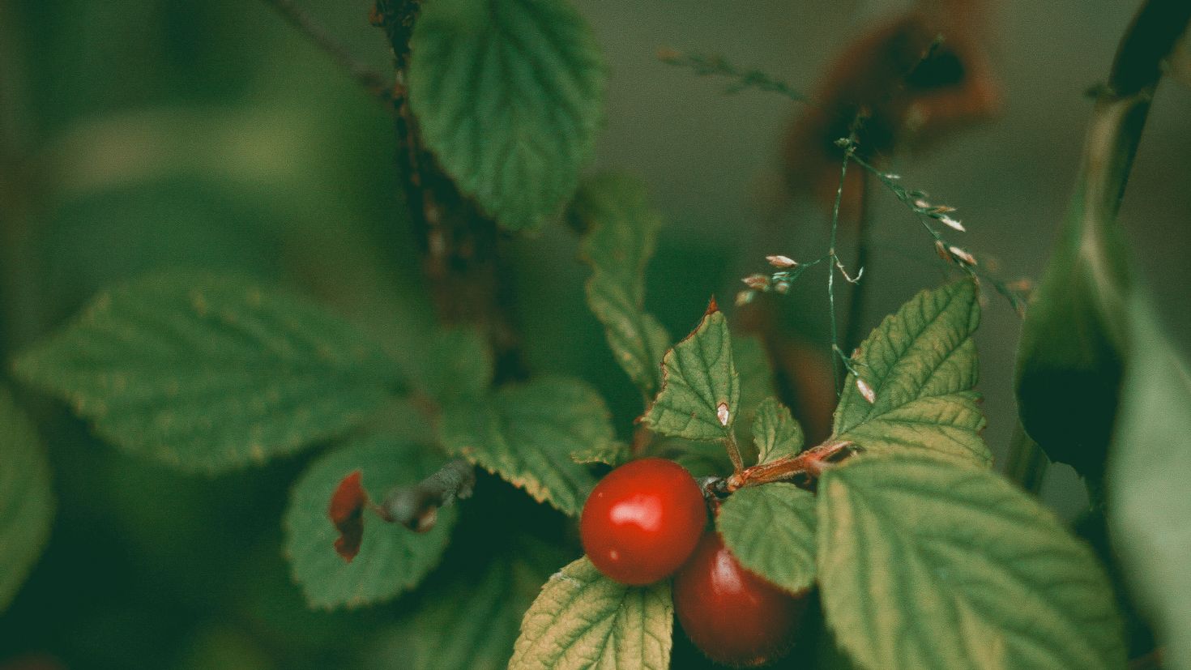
- Please tell me the depth of the large green leaf at pixel x=1084, y=307 as seen from the camera. (Unit: millimeters)
- About 81 millimetres.
- How far from the camera would you say the ripe red cherry at pixel x=643, y=520 is in millimeters?
- Approximately 82 millimetres.
- Given 300 millimetres, is the point at x=611, y=260 nearer the camera than that?
- yes
- If I'm looking through this camera, how far away is the point at x=594, y=194 in millimeters?
- Approximately 118 millimetres.
- Tell me how far into the scene the point at x=36, y=369 sits, measured from the camera. (Unit: millimeters)
- The camera is 121 millimetres from the point at x=36, y=369.
